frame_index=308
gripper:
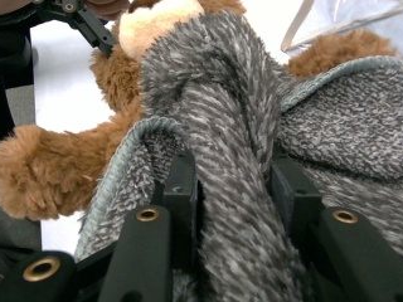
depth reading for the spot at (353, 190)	0.090 metres.
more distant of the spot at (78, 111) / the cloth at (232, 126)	The spot at (78, 111).
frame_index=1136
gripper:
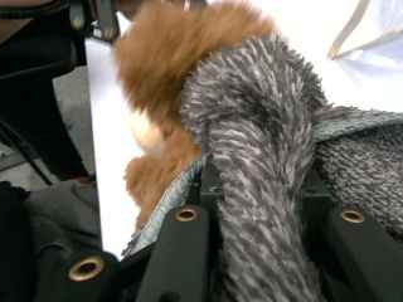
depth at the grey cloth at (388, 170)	0.090 metres.
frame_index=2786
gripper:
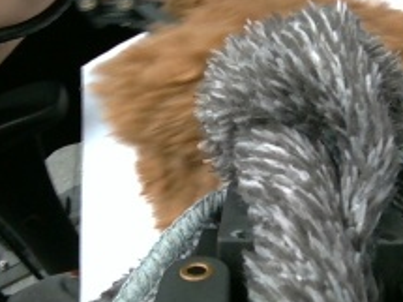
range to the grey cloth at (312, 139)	0.084 metres.
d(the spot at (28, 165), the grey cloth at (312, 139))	0.472 metres.
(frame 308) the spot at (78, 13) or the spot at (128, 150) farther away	The spot at (78, 13).
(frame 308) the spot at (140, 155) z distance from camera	0.102 metres.
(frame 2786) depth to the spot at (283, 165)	0.080 metres.
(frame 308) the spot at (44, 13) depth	0.206 metres.
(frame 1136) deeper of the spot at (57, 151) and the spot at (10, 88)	The spot at (57, 151).
